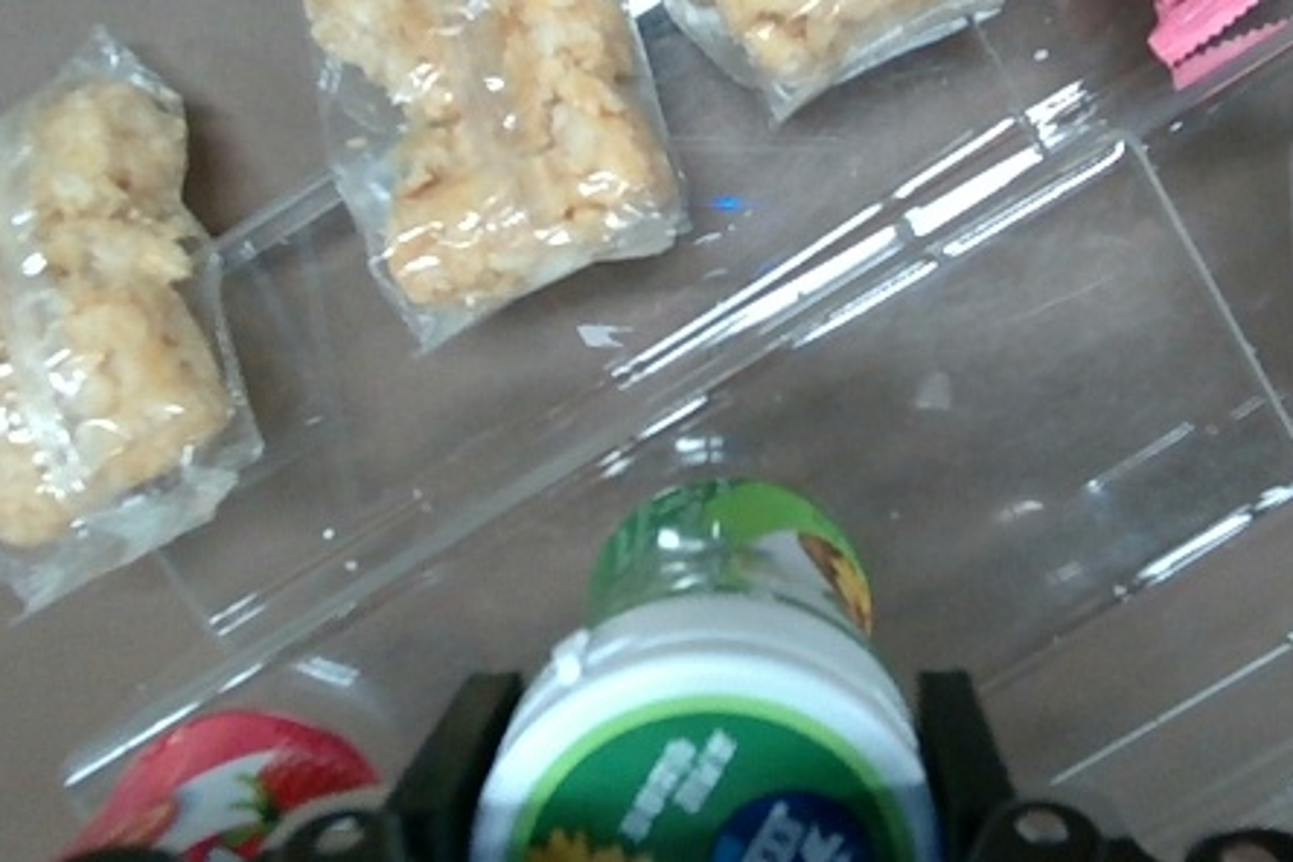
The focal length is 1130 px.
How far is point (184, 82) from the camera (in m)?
0.280
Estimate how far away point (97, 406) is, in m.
0.230
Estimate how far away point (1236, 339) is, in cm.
29.0
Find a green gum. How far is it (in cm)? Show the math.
Location: (709, 811)
Edge pixels: (496, 751), (921, 751)
Size in pixels = 921 − 496 = 425 px
True size ≈ 4.6 cm
Depth = focal length × true size / size in pixels = 1130 × 4.6 / 425 = 12.2 cm
